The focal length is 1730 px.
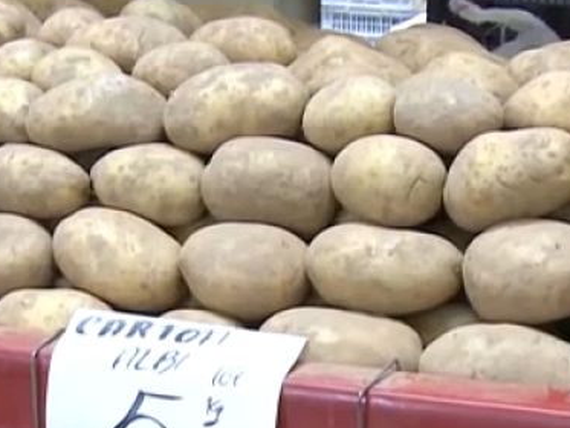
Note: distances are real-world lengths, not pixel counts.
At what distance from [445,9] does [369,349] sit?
3170 mm

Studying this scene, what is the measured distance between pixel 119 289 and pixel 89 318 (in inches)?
5.9

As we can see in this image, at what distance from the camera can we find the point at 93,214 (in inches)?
83.9

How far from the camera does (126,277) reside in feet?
6.84

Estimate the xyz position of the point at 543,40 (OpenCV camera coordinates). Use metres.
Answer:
(0.51, -0.34, 3.40)

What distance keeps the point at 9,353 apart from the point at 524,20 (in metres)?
1.88

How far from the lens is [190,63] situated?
233 centimetres

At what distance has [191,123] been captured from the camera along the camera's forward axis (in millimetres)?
2180

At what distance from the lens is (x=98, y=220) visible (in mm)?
2118

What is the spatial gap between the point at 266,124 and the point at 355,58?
0.78 feet

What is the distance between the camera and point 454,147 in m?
2.09

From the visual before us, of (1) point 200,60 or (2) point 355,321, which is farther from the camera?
(1) point 200,60

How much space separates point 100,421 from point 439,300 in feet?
1.39

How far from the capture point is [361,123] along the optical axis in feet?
6.95

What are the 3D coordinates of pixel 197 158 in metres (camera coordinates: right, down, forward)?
(-0.11, -0.07, 2.21)

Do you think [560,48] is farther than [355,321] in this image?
Yes

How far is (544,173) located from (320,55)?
0.50 m

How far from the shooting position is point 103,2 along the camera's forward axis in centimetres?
300

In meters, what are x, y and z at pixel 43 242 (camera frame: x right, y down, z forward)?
(-0.30, 0.04, 2.17)

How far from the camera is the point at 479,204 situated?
1991 millimetres
